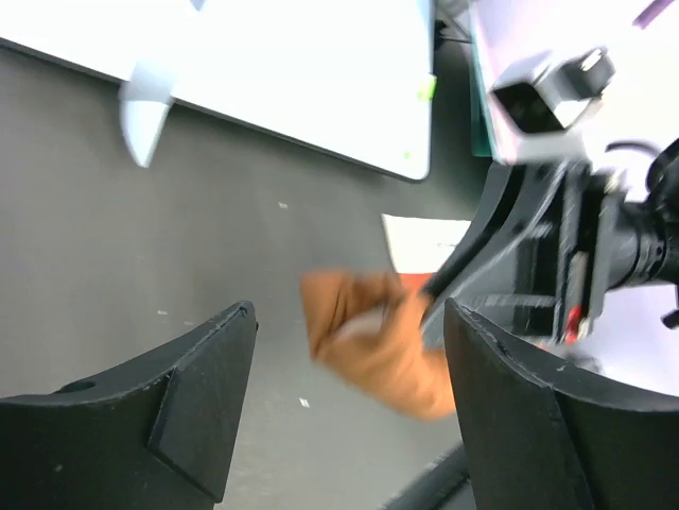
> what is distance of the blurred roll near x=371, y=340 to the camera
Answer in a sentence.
I'd say 18 centimeters.
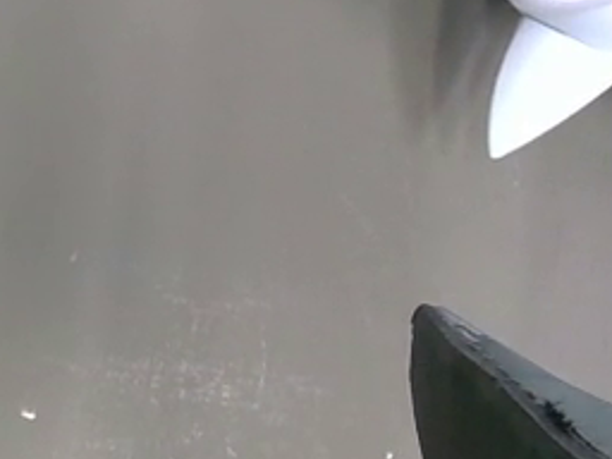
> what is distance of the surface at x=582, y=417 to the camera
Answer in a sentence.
I'd say 10 centimeters.
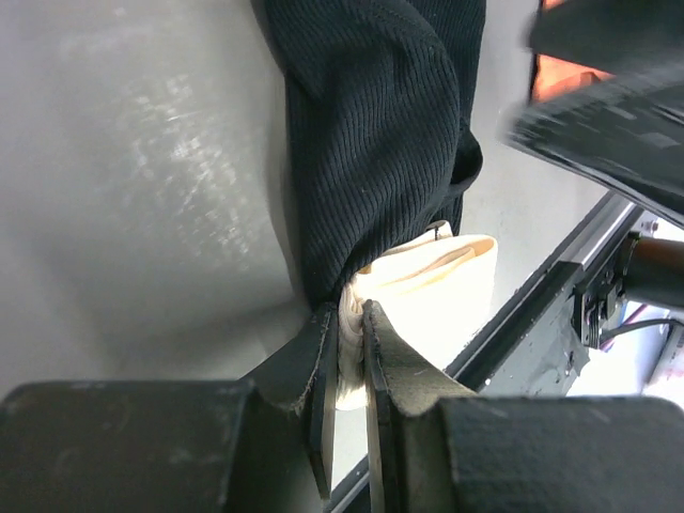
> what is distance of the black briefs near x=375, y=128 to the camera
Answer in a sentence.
I'd say 13 centimeters.
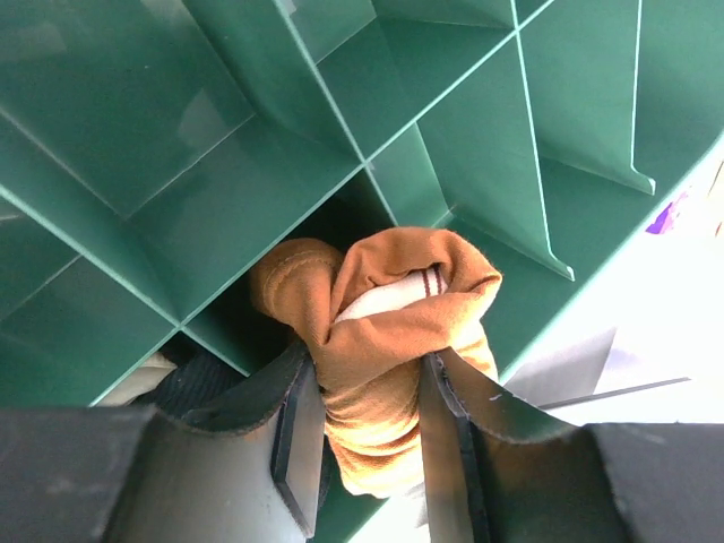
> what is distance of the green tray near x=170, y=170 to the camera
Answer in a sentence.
I'd say 15 centimeters.
